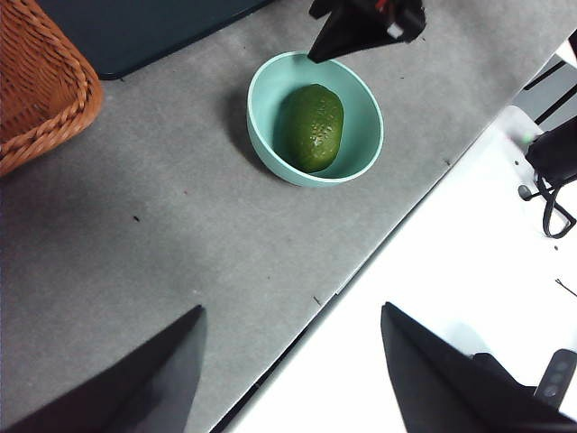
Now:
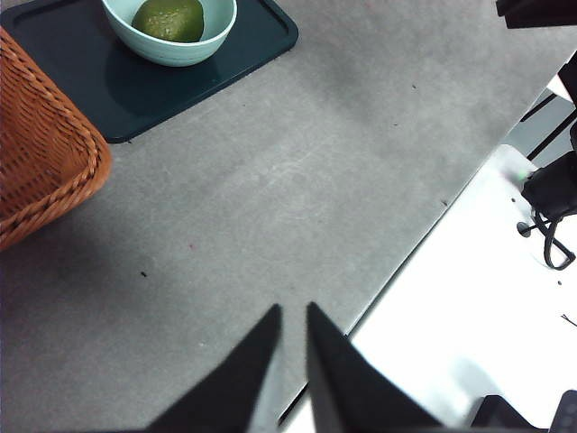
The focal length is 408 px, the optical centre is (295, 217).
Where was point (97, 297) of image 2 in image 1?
[88, 239]
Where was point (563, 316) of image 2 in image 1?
[557, 280]
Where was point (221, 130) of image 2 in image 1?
[219, 73]
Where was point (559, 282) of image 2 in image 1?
[555, 247]
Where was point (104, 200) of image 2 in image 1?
[94, 140]
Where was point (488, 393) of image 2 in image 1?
[477, 351]
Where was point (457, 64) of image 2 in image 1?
[470, 18]
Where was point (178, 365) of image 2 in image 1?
[171, 311]
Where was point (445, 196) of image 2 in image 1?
[449, 155]
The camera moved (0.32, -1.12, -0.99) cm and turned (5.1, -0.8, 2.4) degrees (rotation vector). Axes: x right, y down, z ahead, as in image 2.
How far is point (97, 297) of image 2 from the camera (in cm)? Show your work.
Same point in image 1: (88, 239)
Lens distortion: small
Corrected for the turn = (88, 239) rotated by (-5.1, 0.8, -2.4) degrees = (95, 284)
Disparity in y = 284 - 297 = -13 px
Pixels from centre = 284 - 217 = 67 px
Depth = (focal length × move down - pixels from centre × move ahead) / disparity = (408 × (-1.12) - 67 × (-0.99)) / (-13) = (-456.96 - (-66.33)) / (-13) = -390.63 / (-13) = 30.0 cm
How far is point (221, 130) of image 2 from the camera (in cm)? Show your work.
Same point in image 1: (219, 73)
Lens distortion: small
Corrected for the turn = (219, 73) rotated by (-5.1, 0.8, -2.4) degrees = (222, 116)
Disparity in y = 116 - 130 = -14 px
Pixels from centre = 116 - 217 = -101 px
Depth = (focal length × move down - pixels from centre × move ahead) / disparity = (408 × (-1.12) - (-101) × (-0.99)) / (-14) = (-456.96 - 99.99) / (-14) = -556.95 / (-14) = 39.8 cm
